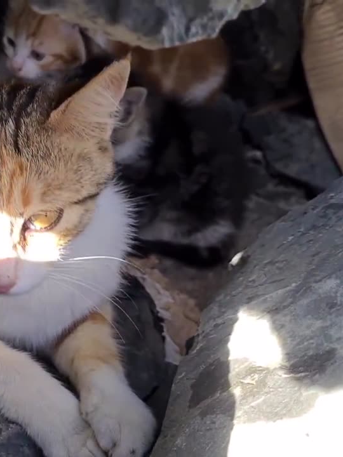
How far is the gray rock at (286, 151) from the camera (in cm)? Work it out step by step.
Opposite edges: (272, 111), (311, 193)
Real size ≈ 6.2 cm
Size in pixels = sqrt((311 - 272)^2 + (193 - 111)^2) = 91 px
Focal length ≈ 1610 px
Distance = focal length * real size / size in pixels = 1610 * 6.2 / 91 = 109.7 cm
